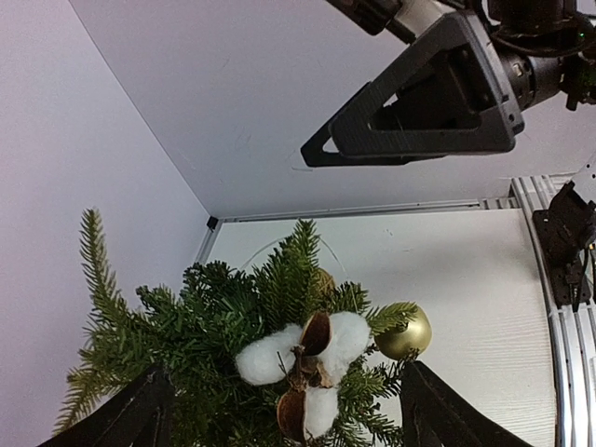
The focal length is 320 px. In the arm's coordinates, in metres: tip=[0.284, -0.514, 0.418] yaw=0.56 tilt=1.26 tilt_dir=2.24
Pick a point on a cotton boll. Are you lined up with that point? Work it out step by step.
Cotton boll: pixel (307, 363)
Spot straight below the gripper: (339, 420)
Gap right in the image ≈ -0.010 m
Gap up in the image ≈ 0.029 m
Image right, in the arm's axes = (cos(yaw), sin(yaw)) = (cos(0.56), sin(0.56)) = (0.847, 0.531)
Image up, in the arm's axes = (-sin(yaw), cos(yaw)) = (-0.531, 0.847)
Move = gap right × image right + gap up × image up = -0.010 × (0.847, 0.531) + 0.029 × (-0.531, 0.847) = (-0.024, 0.019) m
Goal = tip + move = (0.284, -0.514) + (-0.024, 0.019) = (0.260, -0.495) m
Distance to move = √((-0.024)² + 0.019²) = 0.031 m
Lined up (within 0.02 m)? 0.031 ≥ 0.02, so no
